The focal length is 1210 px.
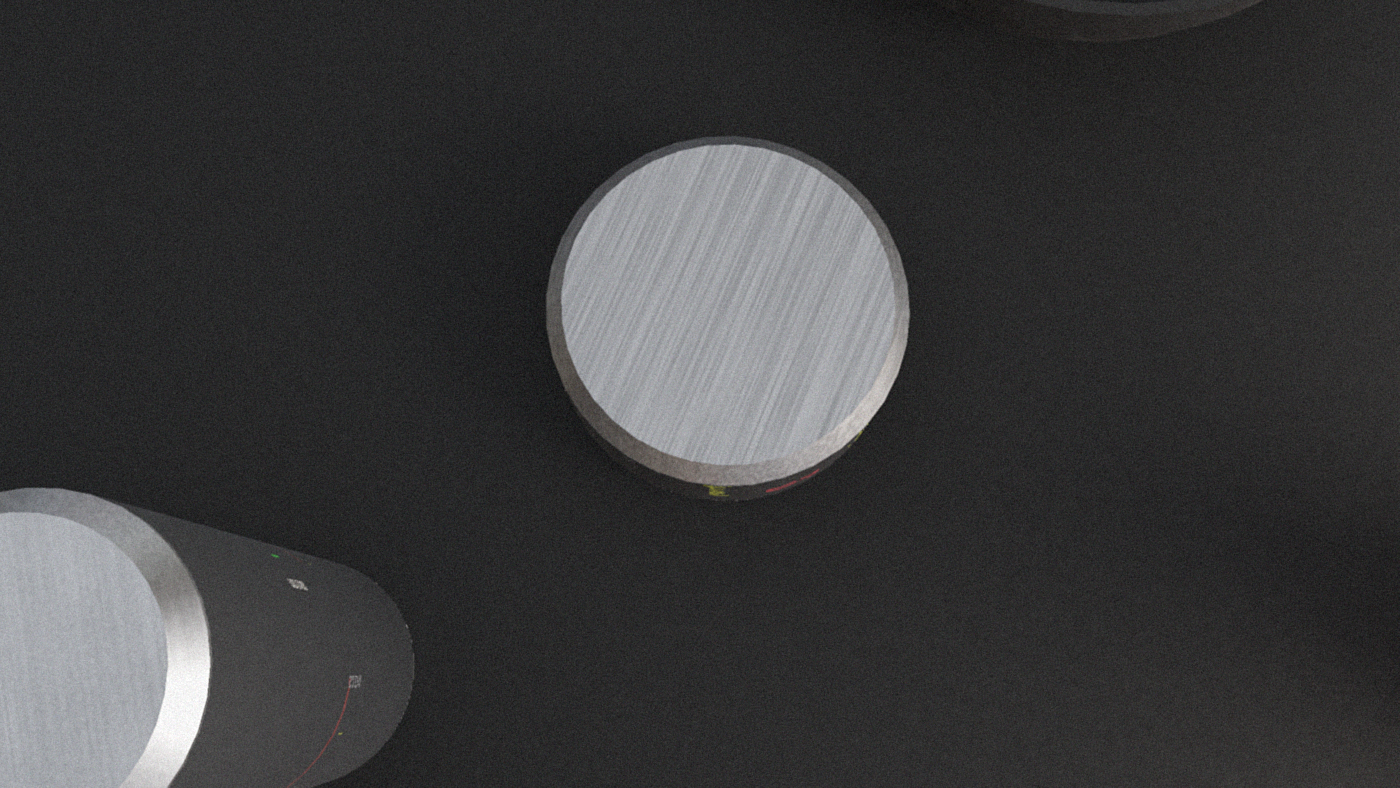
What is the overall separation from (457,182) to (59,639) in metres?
0.183

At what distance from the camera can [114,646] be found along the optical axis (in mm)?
165

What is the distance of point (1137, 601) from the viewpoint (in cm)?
30.0

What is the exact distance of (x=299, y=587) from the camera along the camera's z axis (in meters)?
0.222

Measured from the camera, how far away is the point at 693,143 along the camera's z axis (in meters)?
0.290

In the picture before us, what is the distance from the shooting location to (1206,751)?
0.292 meters

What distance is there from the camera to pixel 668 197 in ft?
0.934

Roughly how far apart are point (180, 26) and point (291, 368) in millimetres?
103

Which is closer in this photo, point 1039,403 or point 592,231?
point 592,231

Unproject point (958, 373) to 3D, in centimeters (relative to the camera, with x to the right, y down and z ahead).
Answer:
(6.6, -0.5, 31.2)

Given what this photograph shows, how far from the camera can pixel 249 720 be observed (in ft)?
0.609

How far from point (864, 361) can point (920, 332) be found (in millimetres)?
44

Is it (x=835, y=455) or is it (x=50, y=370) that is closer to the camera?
(x=835, y=455)

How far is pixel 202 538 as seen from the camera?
7.55 inches

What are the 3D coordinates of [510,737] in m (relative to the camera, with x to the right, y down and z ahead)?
(-0.046, 0.083, 0.292)

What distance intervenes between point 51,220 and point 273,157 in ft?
0.196

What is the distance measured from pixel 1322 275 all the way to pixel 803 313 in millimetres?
145

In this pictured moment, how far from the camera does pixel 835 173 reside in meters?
0.290

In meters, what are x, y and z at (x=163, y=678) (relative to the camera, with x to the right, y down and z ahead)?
(-0.073, 0.039, 0.164)

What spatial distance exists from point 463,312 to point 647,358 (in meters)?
0.064
